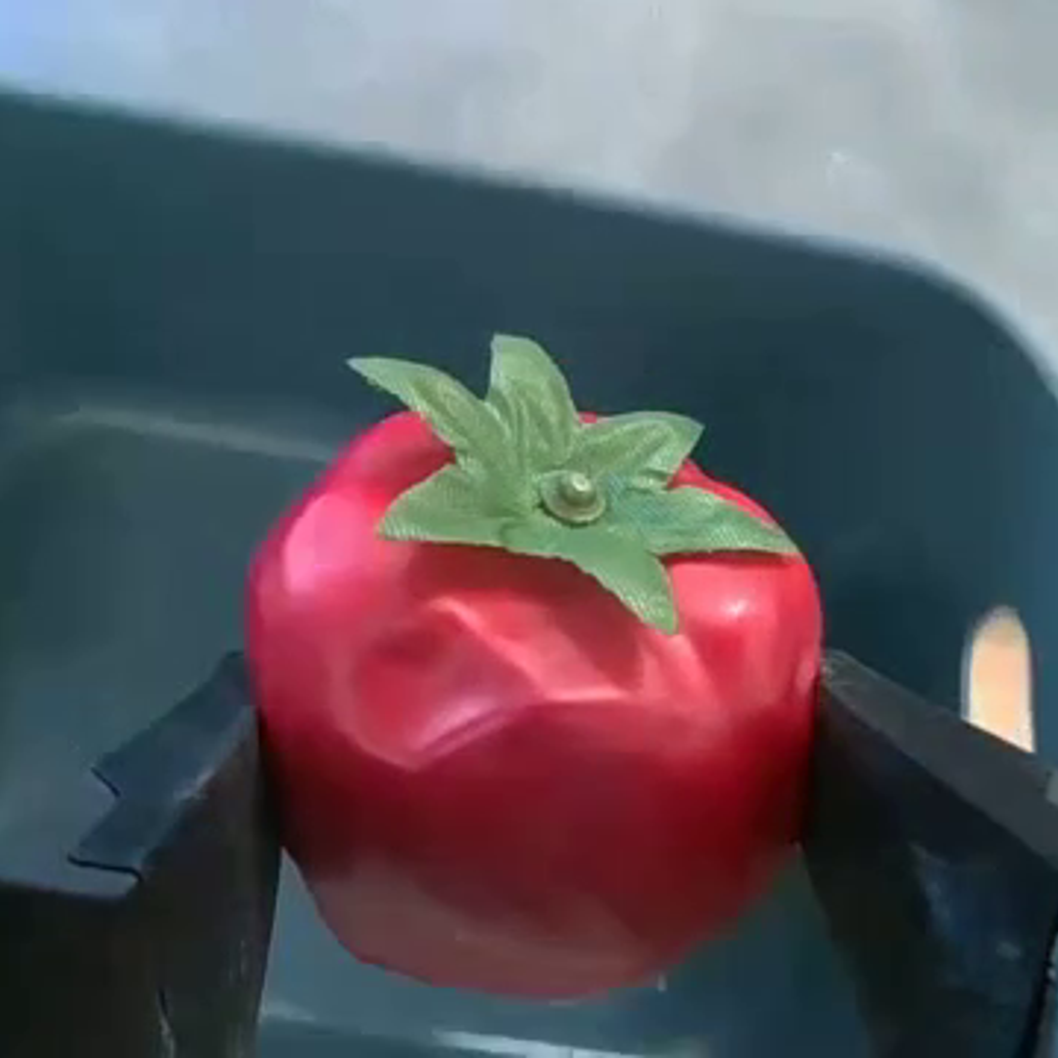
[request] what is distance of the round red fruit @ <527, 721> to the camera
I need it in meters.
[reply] Approx. 0.08 meters.
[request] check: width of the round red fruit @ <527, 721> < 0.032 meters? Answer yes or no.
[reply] No.
